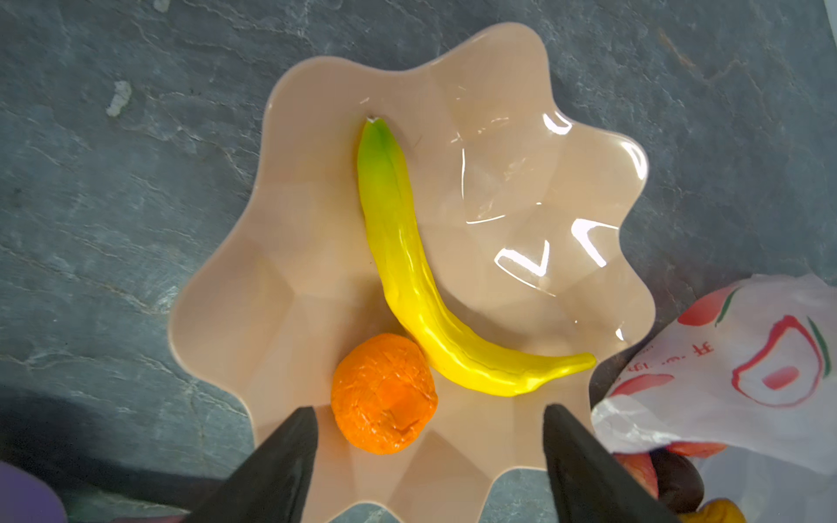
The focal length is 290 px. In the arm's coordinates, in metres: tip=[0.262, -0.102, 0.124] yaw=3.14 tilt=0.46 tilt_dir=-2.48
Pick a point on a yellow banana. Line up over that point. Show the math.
Yellow banana: at (498, 371)
Going straight down, the gripper lands at: (362, 312)
Offset right in the image ≈ 0.074 m
Offset up in the image ≈ -0.030 m
Image right, in the arm's axes = (cos(yaw), sin(yaw)) = (cos(3.14), sin(3.14)) = (-1.000, 0.002)
Image up, in the arm's axes = (-sin(yaw), cos(yaw)) = (-0.002, -1.000)
Move = offset right × image right + offset up × image up = 0.074 × (-1.000, 0.002) + (-0.030) × (-0.002, -1.000) = (-0.074, 0.030) m
New position = tip + move = (0.262, -0.102) + (-0.074, 0.030) = (0.188, -0.072) m
Distance to move = √((-0.074)² + 0.030²) = 0.080 m
Lined up to begin with (within 0.02 m)? 0.080 ≥ 0.02, so no
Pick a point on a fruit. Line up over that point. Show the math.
Fruit: at (385, 400)
Going straight down, the gripper lands at: (362, 312)
Offset right in the image ≈ 0.001 m
Offset up in the image ≈ -0.028 m
Image right, in the arm's axes = (cos(yaw), sin(yaw)) = (cos(3.14), sin(3.14)) = (-1.000, 0.002)
Image up, in the arm's axes = (-sin(yaw), cos(yaw)) = (-0.002, -1.000)
Move = offset right × image right + offset up × image up = 0.001 × (-1.000, 0.002) + (-0.028) × (-0.002, -1.000) = (-0.001, 0.028) m
New position = tip + move = (0.262, -0.102) + (-0.001, 0.028) = (0.261, -0.074) m
Distance to move = √((-0.001)² + 0.028²) = 0.028 m
Lined up to begin with (within 0.02 m)? 0.028 ≥ 0.02, so no
